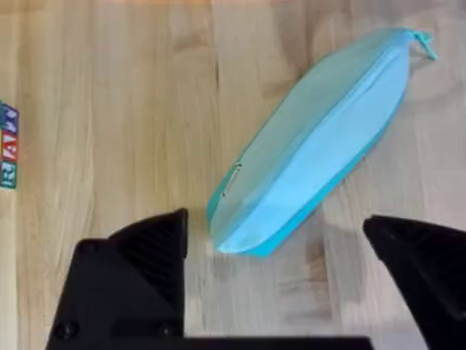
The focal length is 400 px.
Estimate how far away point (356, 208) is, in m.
0.37
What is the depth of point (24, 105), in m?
0.45
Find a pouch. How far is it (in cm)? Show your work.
Pixel: (313, 139)
Edges: (218, 251), (408, 28)
Span in the image = √((408 − 218)² + (251 − 28)²) = 293 px
Physical span ≈ 23.2 cm
Distance = focal length × physical span ÷ span in the image = 400 × 23.2 ÷ 293 = 31.7 cm
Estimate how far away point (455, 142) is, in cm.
36.5
